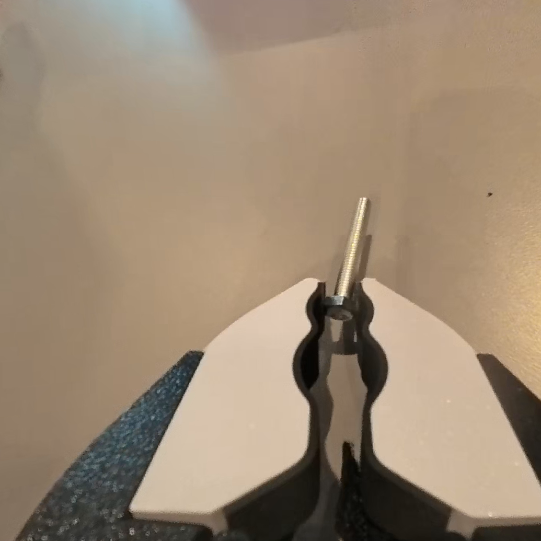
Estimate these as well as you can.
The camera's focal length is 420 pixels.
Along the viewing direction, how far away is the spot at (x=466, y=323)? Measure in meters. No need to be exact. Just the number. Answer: 0.13
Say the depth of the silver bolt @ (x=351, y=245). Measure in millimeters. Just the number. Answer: 142
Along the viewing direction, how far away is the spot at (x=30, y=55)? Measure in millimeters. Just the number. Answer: 359
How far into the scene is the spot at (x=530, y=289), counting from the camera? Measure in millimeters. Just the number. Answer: 122
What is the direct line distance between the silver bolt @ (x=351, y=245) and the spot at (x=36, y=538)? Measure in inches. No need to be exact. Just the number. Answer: 4
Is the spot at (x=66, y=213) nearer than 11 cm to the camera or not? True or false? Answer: False.
